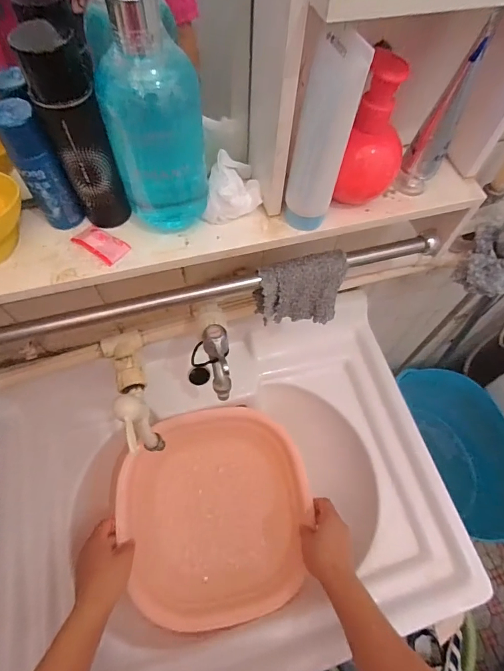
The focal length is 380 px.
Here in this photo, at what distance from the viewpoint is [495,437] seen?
1.158 m

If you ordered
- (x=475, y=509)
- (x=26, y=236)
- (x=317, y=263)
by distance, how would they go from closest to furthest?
(x=26, y=236) → (x=317, y=263) → (x=475, y=509)

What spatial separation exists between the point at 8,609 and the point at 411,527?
0.528 meters

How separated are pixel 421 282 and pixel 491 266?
9.96 inches

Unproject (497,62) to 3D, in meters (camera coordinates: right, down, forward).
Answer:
(0.200, -0.224, 0.312)

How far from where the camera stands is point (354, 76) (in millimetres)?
224

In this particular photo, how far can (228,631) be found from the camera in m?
0.517

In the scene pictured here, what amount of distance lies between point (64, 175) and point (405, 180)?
0.307 metres

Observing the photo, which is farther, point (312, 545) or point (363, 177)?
point (312, 545)

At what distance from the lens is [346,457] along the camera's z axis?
0.610m

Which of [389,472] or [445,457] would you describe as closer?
[389,472]

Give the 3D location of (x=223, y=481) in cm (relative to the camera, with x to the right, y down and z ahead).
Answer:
(-4.7, 24.3, 63.7)

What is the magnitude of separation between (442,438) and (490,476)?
8.21 inches

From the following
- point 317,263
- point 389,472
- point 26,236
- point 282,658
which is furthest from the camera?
point 389,472

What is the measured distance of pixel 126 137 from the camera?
259 millimetres

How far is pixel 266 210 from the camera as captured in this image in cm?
35.0

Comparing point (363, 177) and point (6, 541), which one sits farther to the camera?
point (6, 541)

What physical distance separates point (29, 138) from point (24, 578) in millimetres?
507

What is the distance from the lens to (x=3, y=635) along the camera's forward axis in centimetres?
44.8

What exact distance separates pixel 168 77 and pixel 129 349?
0.356 m

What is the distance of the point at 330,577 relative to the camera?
44.0 centimetres

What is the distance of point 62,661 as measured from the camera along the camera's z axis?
0.353 meters

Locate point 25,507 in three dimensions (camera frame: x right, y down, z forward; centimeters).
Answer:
(-31.1, 23.6, 52.5)
